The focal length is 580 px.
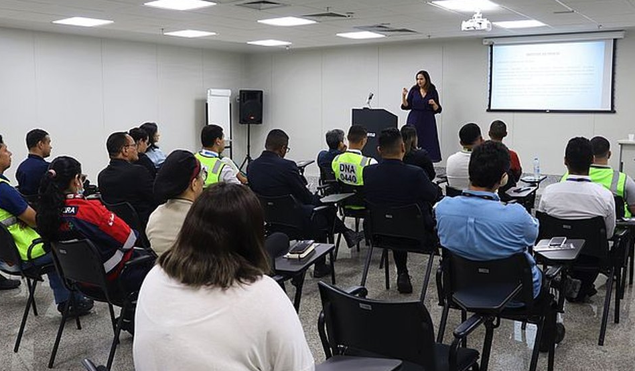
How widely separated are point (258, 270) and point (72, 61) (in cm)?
890

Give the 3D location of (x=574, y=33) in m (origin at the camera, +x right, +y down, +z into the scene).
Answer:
(3.83, -2.28, 8.75)

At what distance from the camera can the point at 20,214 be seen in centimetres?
359

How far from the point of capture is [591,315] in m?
3.99

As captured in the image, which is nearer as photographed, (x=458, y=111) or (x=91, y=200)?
(x=91, y=200)

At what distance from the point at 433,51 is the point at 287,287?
6.75 meters

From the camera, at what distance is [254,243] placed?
1.59 meters

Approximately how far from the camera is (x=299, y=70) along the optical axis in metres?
11.9

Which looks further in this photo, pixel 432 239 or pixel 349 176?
pixel 349 176

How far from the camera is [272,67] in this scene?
12.2 metres

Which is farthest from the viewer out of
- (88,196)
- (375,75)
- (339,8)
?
(375,75)

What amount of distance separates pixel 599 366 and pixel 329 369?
2170 mm

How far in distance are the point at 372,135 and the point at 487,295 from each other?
7.39 metres

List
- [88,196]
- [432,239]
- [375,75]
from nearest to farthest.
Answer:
1. [432,239]
2. [88,196]
3. [375,75]

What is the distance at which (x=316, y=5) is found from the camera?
6.16m

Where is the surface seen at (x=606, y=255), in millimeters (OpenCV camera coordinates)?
(1714, 413, 3508)

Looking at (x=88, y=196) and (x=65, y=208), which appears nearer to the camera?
(x=65, y=208)

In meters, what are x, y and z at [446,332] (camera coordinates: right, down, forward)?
(0.82, 0.94, 3.75)

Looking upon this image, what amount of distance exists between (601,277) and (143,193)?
376cm

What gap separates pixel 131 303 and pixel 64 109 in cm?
716

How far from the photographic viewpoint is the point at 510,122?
9652 mm

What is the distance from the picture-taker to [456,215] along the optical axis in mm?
2804

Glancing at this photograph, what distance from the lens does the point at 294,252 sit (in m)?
3.08
